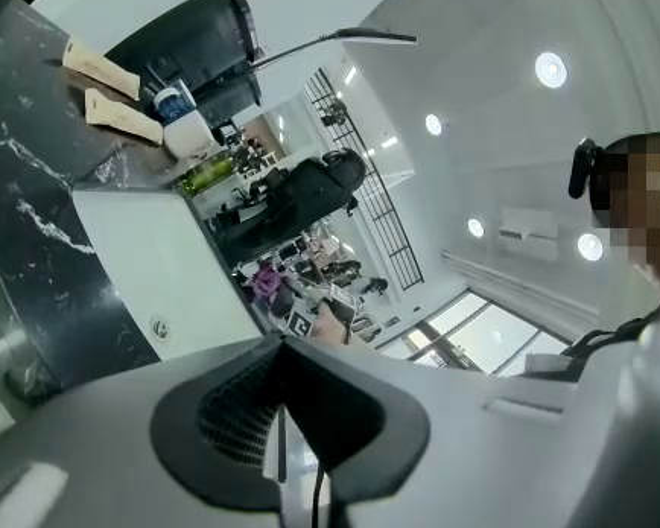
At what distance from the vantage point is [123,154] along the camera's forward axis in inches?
8.35

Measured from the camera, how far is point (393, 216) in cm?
621.9

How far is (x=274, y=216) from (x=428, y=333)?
5655 mm

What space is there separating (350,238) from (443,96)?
4.084m

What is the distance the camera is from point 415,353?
210.76 inches

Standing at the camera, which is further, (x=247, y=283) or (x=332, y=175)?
(x=332, y=175)

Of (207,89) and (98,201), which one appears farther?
(207,89)

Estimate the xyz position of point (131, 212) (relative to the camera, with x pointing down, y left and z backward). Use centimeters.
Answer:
(-6.2, 26.5, -23.3)

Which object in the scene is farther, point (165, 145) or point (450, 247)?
point (450, 247)

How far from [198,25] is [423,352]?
627.5 cm

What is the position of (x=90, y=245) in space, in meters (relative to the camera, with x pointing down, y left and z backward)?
(-0.007, 0.195, -0.128)

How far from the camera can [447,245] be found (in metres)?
6.869

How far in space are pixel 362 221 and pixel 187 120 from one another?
19.631ft

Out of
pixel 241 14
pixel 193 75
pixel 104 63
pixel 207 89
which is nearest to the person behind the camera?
pixel 104 63

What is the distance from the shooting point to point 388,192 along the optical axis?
19.752 feet

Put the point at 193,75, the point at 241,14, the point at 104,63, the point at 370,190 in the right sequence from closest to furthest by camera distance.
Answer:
the point at 104,63, the point at 241,14, the point at 193,75, the point at 370,190

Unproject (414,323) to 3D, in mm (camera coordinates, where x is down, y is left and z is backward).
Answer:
(1571, -2223, -6143)

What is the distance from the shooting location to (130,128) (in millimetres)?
220

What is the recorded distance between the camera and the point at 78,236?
11.7 centimetres

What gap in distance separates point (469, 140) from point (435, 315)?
4264 millimetres

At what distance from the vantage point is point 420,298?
6.407m

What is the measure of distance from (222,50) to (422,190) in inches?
250.58

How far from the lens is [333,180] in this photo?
1.021 m
